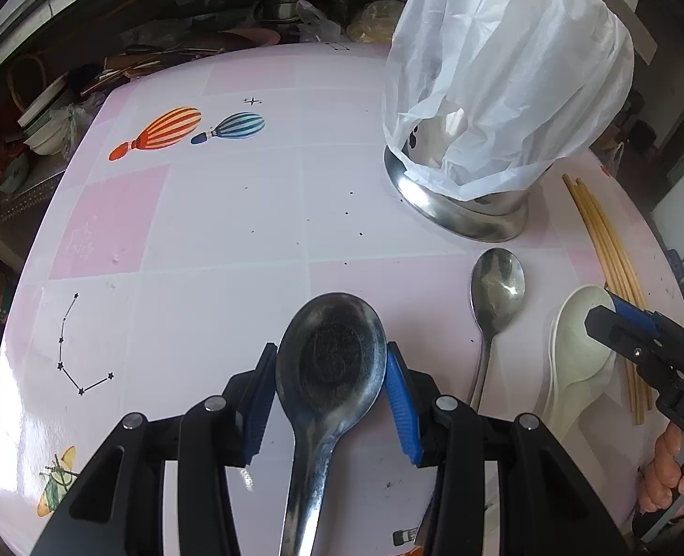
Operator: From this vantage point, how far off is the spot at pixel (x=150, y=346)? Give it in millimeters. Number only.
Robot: 120
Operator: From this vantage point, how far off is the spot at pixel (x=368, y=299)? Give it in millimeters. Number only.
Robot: 145
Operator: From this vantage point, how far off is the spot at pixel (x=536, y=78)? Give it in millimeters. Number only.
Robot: 70
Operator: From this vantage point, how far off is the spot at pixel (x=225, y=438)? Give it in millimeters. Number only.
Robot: 68
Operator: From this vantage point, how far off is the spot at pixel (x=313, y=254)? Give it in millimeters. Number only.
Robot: 153
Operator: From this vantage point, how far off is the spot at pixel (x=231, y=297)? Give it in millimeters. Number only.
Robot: 138
